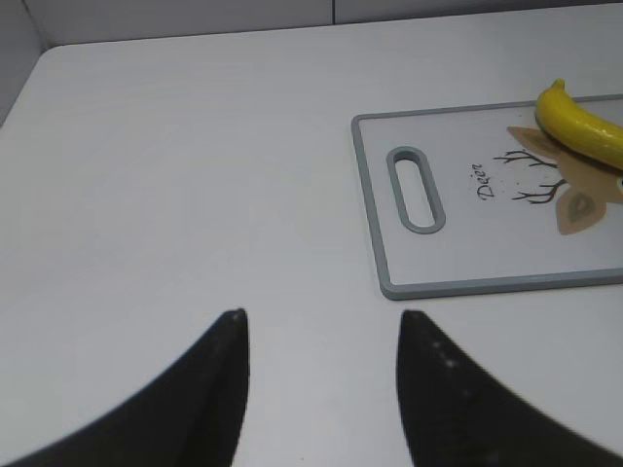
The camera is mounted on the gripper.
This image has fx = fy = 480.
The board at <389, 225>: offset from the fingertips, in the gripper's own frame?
right: 6.3 centimetres, then down: 8.1 centimetres, then forward: 29.3 centimetres

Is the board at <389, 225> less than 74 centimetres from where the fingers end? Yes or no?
yes

